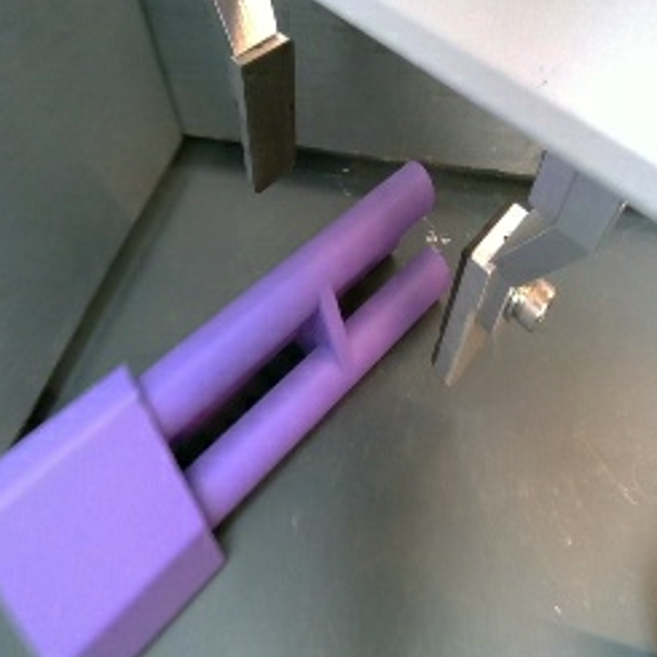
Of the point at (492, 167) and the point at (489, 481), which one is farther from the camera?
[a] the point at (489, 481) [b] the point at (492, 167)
[b]
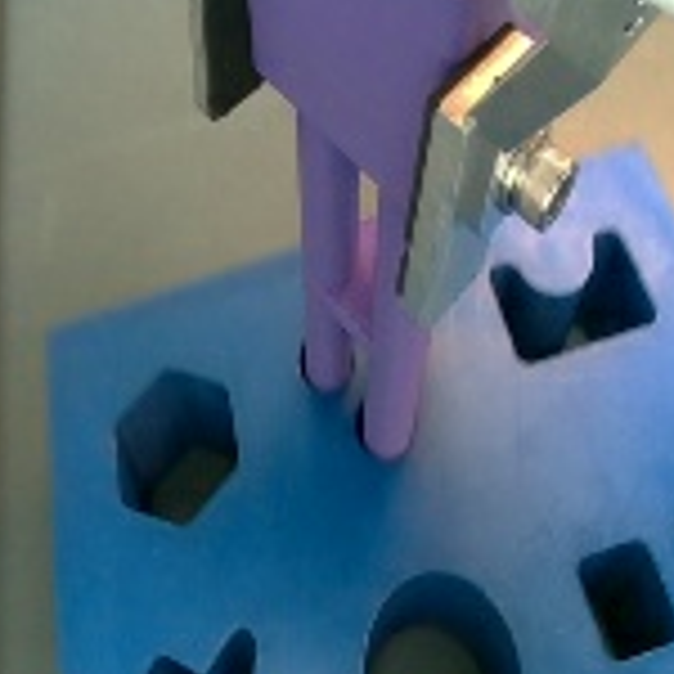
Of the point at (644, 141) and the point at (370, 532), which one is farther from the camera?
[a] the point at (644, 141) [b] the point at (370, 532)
[a]
